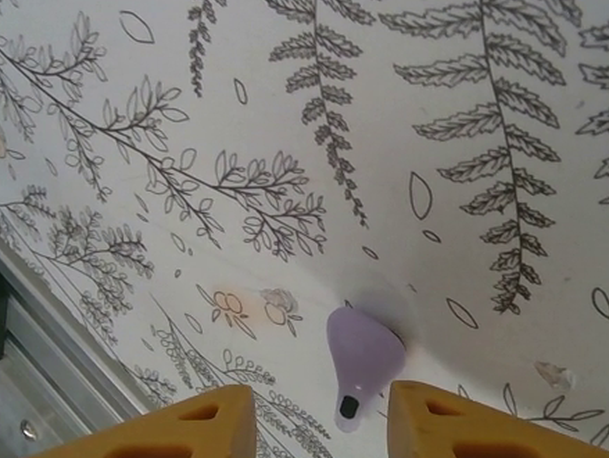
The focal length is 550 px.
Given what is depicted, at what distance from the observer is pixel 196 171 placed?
0.399ft

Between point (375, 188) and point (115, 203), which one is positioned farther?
point (115, 203)

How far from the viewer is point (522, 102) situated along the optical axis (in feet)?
0.249

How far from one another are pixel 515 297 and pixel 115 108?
98 millimetres

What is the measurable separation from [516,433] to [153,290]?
0.105 meters

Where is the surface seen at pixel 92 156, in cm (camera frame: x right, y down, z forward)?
(-5.5, -1.9, 14.3)

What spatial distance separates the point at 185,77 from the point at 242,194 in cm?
2.7

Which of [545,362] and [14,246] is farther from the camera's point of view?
[14,246]

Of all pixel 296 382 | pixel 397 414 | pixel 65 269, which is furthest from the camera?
pixel 65 269

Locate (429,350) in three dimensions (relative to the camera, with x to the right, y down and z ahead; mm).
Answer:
(24, 23, 104)

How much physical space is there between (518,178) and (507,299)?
21 mm

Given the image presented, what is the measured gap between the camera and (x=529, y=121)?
0.076m

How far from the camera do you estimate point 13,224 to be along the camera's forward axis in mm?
186

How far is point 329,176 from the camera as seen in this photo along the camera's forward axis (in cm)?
10.1

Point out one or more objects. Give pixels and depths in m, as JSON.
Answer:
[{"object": "table", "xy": [83, 46], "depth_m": 0.127}, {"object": "pale purple earbud", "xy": [362, 358], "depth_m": 0.102}]

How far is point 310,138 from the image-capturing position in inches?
3.94

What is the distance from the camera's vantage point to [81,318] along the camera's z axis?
0.183m

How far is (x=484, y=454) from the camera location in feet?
0.237
